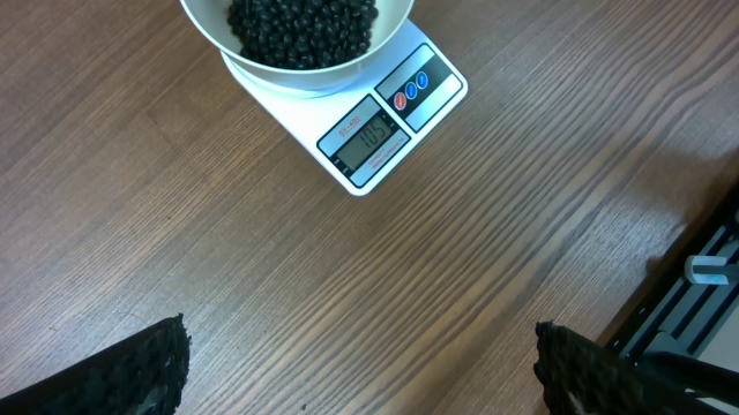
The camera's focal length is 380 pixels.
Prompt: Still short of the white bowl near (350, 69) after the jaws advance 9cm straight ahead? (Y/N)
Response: Y.

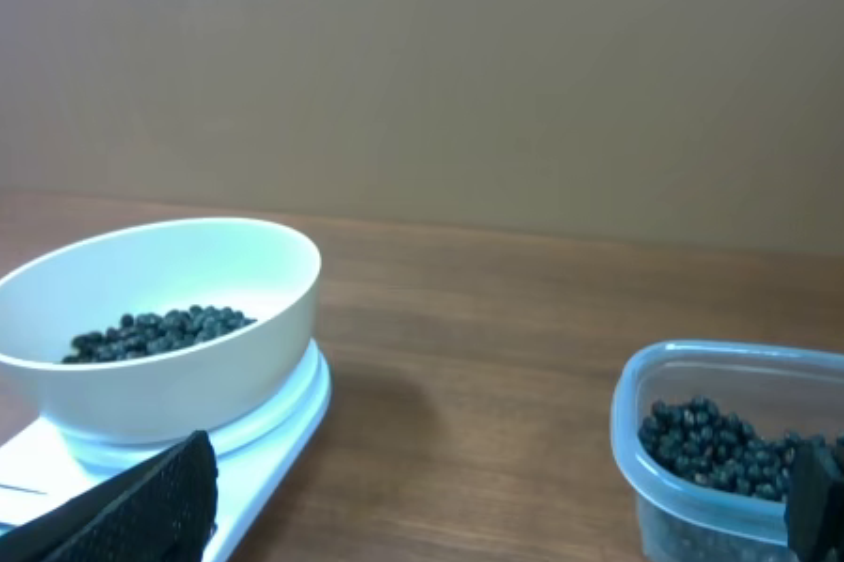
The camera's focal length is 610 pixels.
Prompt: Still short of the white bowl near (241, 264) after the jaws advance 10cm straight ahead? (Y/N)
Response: Y.

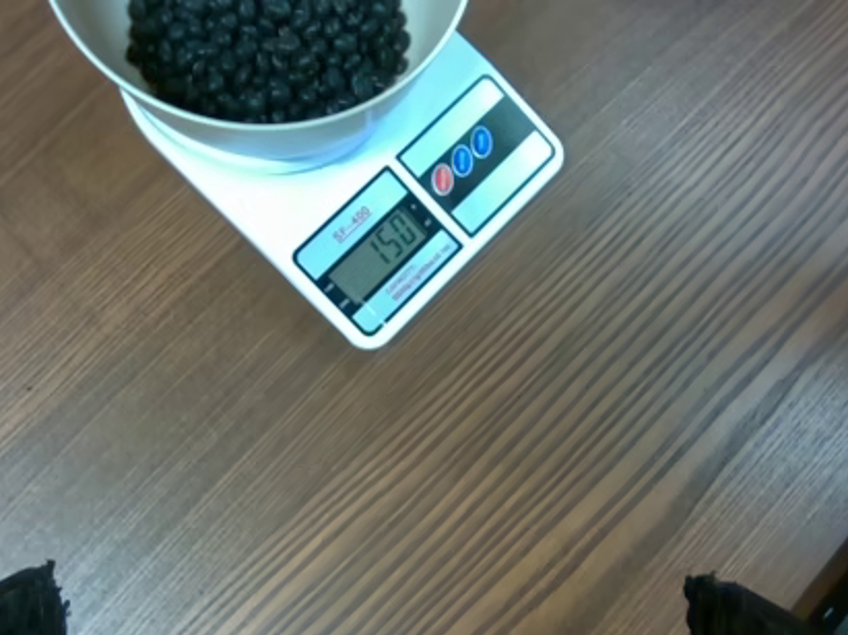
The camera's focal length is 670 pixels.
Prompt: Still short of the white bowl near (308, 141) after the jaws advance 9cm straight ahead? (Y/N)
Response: Y.

